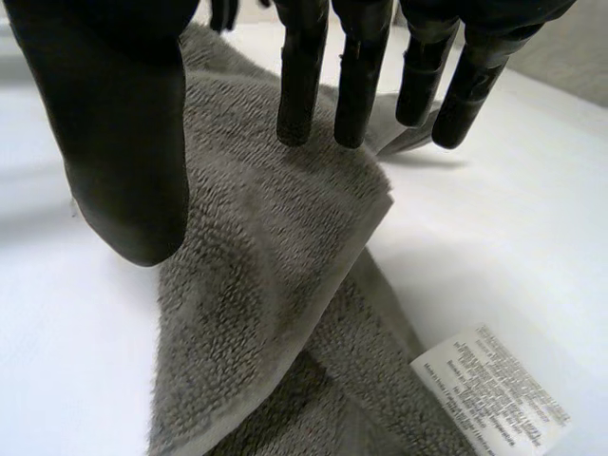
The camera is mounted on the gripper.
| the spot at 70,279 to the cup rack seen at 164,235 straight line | No cup rack visible |
| white care label in frame | Y |
